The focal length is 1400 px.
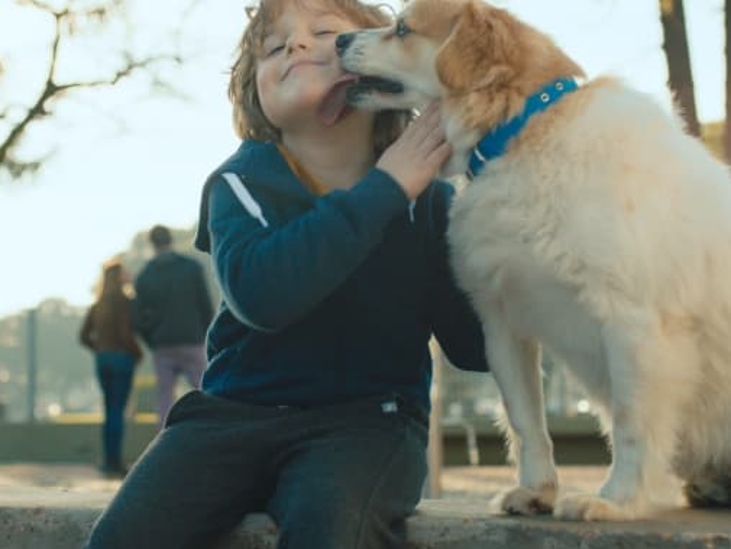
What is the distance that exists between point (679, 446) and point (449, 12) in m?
1.32

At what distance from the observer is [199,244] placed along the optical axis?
13.0 feet

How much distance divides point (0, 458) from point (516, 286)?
1519 centimetres

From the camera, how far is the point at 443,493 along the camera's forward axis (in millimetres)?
10347

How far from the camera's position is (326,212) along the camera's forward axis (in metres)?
3.32

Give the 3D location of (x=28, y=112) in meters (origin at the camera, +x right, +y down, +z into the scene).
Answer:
(-5.22, -2.51, 21.49)

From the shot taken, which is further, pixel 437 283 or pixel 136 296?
pixel 136 296

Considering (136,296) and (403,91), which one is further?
(136,296)

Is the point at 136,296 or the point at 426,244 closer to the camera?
the point at 426,244

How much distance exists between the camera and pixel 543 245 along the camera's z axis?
11.3 ft

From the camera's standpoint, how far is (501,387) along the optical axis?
3717 mm

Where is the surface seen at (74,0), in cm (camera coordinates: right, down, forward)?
(-436, -410, 2083)

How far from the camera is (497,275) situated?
3.55 metres

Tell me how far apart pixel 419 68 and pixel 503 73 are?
1.07 feet

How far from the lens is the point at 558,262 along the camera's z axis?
3.42m

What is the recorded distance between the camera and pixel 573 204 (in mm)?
3409

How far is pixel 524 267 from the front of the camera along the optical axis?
11.5ft

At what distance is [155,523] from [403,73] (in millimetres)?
1407

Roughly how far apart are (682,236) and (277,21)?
134cm

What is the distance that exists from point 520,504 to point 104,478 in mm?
9586

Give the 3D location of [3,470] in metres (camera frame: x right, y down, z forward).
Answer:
(-3.82, 2.06, 14.70)
